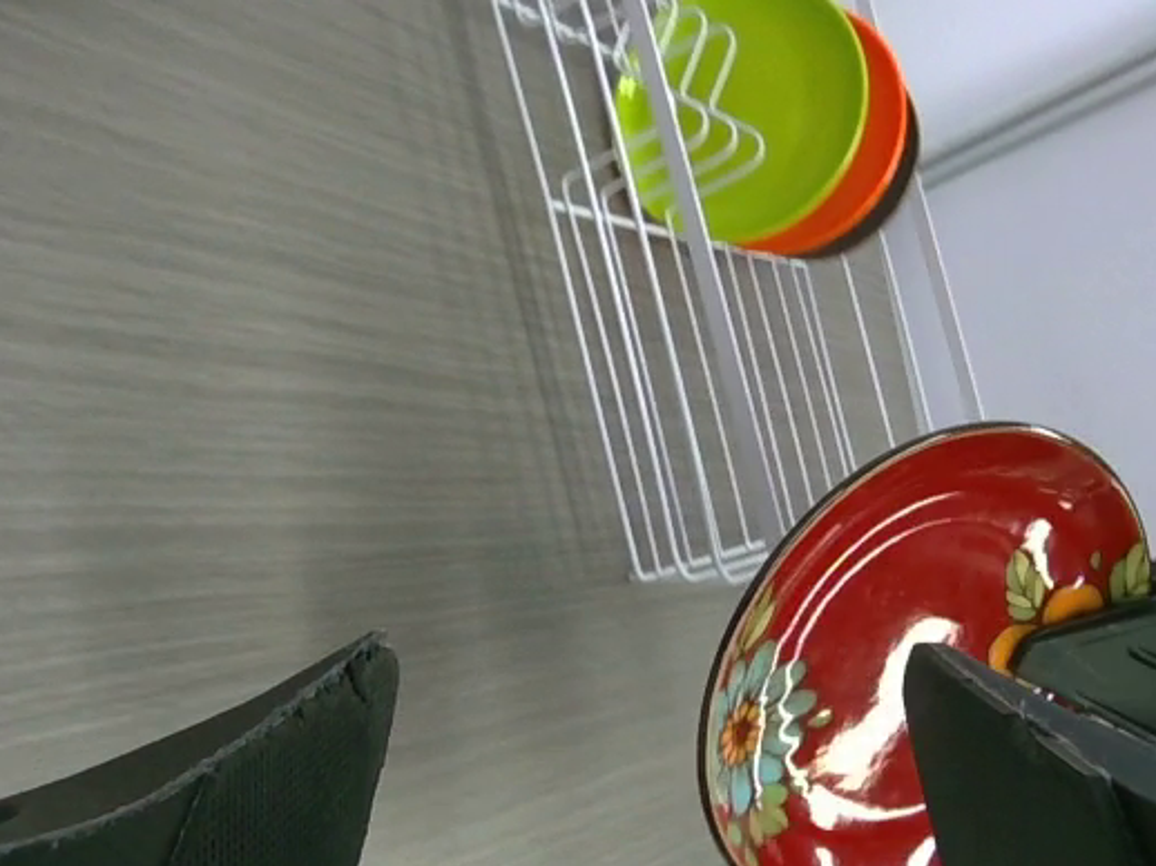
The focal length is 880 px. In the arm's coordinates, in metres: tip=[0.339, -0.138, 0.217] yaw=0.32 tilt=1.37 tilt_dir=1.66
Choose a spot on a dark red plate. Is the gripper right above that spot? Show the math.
Dark red plate: pixel (983, 534)
Where the gripper would land: (169, 759)
Offset right in the picture ~ 0.124 m
Offset up in the picture ~ 0.056 m
Picture right, in the arm's axes = (cos(yaw), sin(yaw)) = (cos(0.32), sin(0.32)) = (0.949, 0.315)
Picture up, in the arm's axes = (-sin(yaw), cos(yaw)) = (-0.315, 0.949)
Move = offset right * picture right + offset up * picture up = 0.124 * (0.949, 0.315) + 0.056 * (-0.315, 0.949) = (0.100, 0.092) m
Goal = tip + move = (0.339, -0.138) + (0.100, 0.092) = (0.439, -0.046) m
Distance to move = sqrt(0.100**2 + 0.092**2) = 0.136 m
Lined up (within 0.02 m)? 0.136 >= 0.02, so no
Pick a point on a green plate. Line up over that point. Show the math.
Green plate: pixel (795, 83)
Where the gripper would land: (169, 759)
Offset right in the picture ~ 0.203 m
Offset up in the picture ~ 0.377 m
Picture right, in the arm's axes = (cos(yaw), sin(yaw)) = (cos(0.32), sin(0.32)) = (0.949, 0.315)
Picture up, in the arm's axes = (-sin(yaw), cos(yaw)) = (-0.315, 0.949)
Move = offset right * picture right + offset up * picture up = 0.203 * (0.949, 0.315) + 0.377 * (-0.315, 0.949) = (0.074, 0.422) m
Goal = tip + move = (0.339, -0.138) + (0.074, 0.422) = (0.413, 0.284) m
Distance to move = sqrt(0.074**2 + 0.422**2) = 0.428 m
Lined up before moving (within 0.02 m)? 0.428 >= 0.02, so no
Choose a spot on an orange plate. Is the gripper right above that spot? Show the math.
Orange plate: pixel (864, 184)
Where the gripper would land: (169, 759)
Offset right in the picture ~ 0.268 m
Offset up in the picture ~ 0.351 m
Picture right, in the arm's axes = (cos(yaw), sin(yaw)) = (cos(0.32), sin(0.32)) = (0.949, 0.315)
Picture up, in the arm's axes = (-sin(yaw), cos(yaw)) = (-0.315, 0.949)
Move = offset right * picture right + offset up * picture up = 0.268 * (0.949, 0.315) + 0.351 * (-0.315, 0.949) = (0.144, 0.418) m
Goal = tip + move = (0.339, -0.138) + (0.144, 0.418) = (0.483, 0.280) m
Distance to move = sqrt(0.144**2 + 0.418**2) = 0.442 m
Lined up (within 0.02 m)? 0.442 >= 0.02, so no
